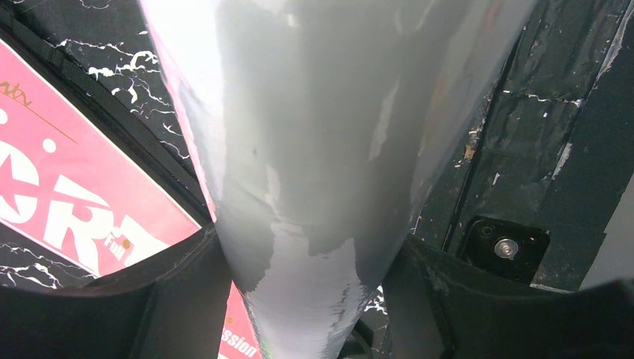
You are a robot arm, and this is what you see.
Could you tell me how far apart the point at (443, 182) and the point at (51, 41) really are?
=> 16.4 inches
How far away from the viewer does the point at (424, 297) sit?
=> 3.3 inches
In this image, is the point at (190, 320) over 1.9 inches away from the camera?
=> Yes
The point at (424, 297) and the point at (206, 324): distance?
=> 2.7 inches
